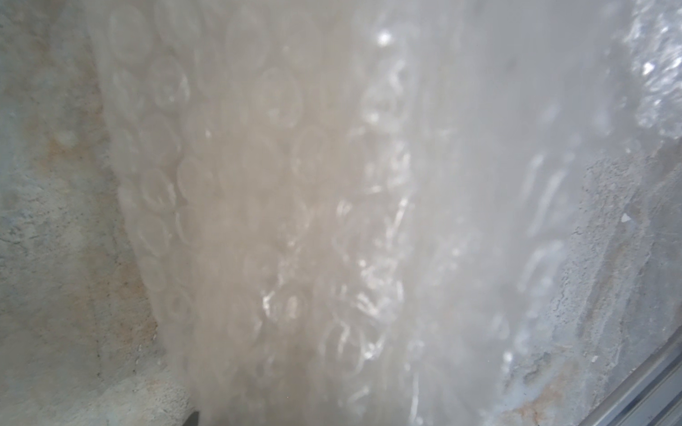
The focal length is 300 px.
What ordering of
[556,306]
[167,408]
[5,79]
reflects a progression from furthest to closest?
1. [556,306]
2. [167,408]
3. [5,79]

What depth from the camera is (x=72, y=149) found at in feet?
0.286

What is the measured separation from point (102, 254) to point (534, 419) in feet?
0.797

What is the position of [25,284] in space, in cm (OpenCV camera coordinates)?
(-10.3, 2.2, 8.4)

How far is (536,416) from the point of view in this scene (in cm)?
19.0

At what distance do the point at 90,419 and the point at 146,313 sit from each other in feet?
0.142

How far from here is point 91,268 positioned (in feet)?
0.299

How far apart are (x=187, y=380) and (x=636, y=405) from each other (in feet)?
0.943

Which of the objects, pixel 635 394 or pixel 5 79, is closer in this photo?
pixel 5 79

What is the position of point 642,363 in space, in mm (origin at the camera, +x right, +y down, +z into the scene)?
(196, 94, 222)

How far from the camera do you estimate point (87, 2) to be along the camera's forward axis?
3.39 inches

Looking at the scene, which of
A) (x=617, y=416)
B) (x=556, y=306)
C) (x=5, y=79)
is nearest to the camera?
(x=5, y=79)

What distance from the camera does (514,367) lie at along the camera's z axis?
181 millimetres

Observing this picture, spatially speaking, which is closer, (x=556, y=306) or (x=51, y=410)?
(x=51, y=410)

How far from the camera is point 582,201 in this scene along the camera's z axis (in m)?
0.185

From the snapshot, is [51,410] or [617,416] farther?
[617,416]

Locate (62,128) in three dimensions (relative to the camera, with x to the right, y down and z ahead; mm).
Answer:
(-87, -25, 86)

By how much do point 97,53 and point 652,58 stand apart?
250mm

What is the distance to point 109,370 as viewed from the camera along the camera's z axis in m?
0.095

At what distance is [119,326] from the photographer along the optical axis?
0.096m

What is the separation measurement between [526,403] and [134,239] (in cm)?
22.4

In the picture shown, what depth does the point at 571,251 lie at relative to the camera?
18.6 centimetres

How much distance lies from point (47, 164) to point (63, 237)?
2.2 cm
